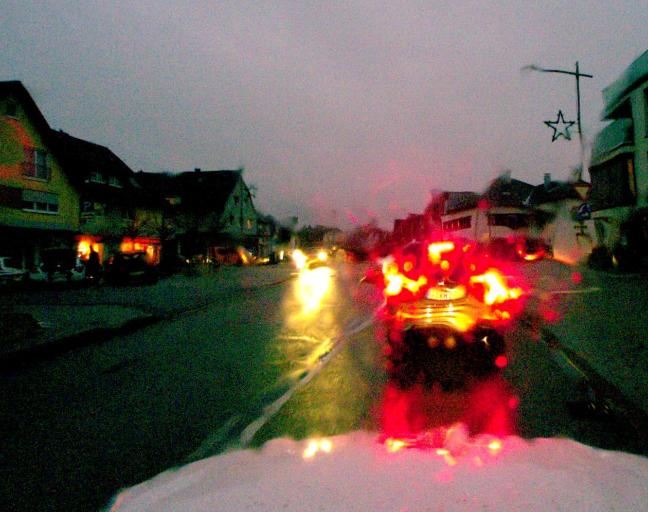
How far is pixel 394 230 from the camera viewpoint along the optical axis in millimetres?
22413

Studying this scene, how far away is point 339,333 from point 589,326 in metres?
4.49

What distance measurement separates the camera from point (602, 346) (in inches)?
268

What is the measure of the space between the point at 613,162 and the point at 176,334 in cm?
2434

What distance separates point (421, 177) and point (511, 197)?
6308cm

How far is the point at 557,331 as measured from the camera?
8.26m

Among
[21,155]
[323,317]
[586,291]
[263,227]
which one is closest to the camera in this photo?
[323,317]

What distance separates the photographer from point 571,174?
18448 millimetres

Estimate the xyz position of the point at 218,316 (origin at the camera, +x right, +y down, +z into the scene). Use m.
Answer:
(-2.23, 1.33, 11.67)

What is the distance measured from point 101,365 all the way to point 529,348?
19.6 ft

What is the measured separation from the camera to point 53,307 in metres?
13.2

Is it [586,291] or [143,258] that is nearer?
[586,291]

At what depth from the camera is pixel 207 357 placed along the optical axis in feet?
24.5

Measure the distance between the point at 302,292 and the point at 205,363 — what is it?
33.1 feet

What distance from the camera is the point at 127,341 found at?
8.97m

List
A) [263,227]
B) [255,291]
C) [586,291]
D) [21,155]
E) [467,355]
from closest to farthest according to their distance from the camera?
[467,355] < [586,291] < [255,291] < [21,155] < [263,227]

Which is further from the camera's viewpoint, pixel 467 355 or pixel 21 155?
pixel 21 155

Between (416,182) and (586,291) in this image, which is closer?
(416,182)

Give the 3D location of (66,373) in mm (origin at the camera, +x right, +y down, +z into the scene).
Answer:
(-3124, 1438, 6918)

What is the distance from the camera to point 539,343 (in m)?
7.59

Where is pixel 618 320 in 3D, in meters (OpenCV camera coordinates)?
(5.53, 1.20, 8.57)

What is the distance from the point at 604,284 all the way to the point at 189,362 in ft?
44.3

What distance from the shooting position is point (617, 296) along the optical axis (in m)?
11.7
